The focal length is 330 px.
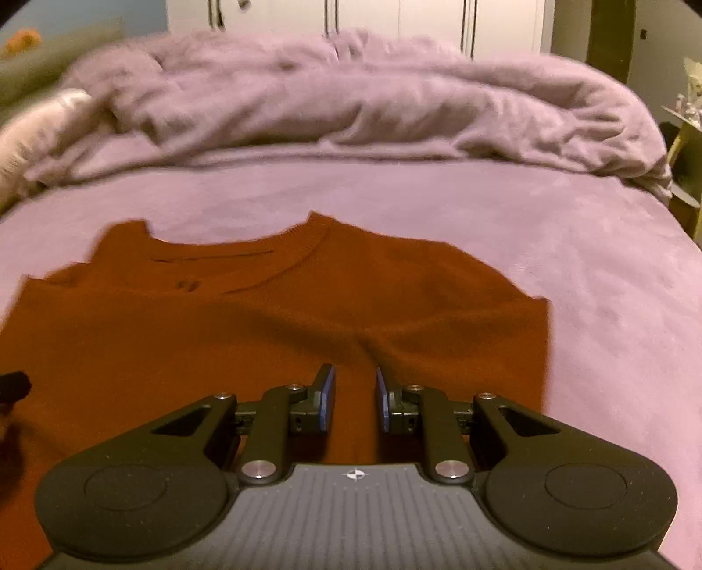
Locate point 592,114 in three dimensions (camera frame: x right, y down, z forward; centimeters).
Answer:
(40.5, -31.0, 38.2)

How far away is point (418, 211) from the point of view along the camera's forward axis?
303 mm

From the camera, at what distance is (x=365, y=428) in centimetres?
13.3

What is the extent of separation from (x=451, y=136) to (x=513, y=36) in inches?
68.37

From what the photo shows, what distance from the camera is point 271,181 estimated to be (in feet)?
1.176

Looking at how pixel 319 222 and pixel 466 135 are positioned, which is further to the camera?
pixel 466 135

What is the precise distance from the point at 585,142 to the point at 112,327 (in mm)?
638

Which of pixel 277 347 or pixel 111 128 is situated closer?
pixel 277 347

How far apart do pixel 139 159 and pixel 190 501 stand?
580mm

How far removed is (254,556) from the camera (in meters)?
0.035

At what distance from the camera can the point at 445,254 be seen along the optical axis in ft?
0.754

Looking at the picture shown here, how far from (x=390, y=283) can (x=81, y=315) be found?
236 millimetres

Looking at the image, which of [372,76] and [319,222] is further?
[372,76]

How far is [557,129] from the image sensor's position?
0.390 metres

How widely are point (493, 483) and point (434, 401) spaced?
39 millimetres

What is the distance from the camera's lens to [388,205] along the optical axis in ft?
1.026

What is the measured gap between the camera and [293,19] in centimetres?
145.4

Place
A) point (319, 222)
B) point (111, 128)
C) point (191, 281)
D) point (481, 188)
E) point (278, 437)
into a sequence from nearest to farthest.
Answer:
point (278, 437), point (191, 281), point (319, 222), point (481, 188), point (111, 128)

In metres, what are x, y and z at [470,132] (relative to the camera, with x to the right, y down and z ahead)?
(0.160, -0.228, 0.396)

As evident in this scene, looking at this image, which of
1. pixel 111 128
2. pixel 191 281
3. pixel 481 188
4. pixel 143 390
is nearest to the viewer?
pixel 143 390

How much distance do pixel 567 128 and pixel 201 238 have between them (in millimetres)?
537

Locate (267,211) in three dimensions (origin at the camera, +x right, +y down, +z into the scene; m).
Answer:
(-0.086, -0.083, 0.308)

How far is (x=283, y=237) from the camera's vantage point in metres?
0.257
